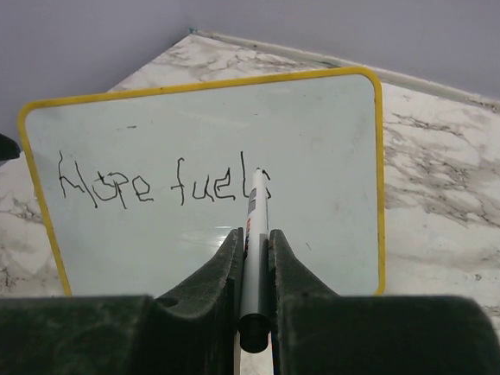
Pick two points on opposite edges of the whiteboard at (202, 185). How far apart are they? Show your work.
Actual size: about 29.7 cm
Opposite edges: (36, 191), (382, 180)
Size in pixels = sqrt((382 - 36)^2 + (191 - 180)^2) = 346 px
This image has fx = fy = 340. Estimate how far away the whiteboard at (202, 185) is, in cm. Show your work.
Depth = focal length * actual size / size in pixels = 340 * 29.7 / 346 = 29.2 cm
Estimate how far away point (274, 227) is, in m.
0.296
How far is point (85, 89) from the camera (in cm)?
61.6
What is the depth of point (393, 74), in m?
0.582
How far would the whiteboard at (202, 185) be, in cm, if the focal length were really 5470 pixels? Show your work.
Depth = focal length * actual size / size in pixels = 5470 * 29.7 / 346 = 469.5 cm
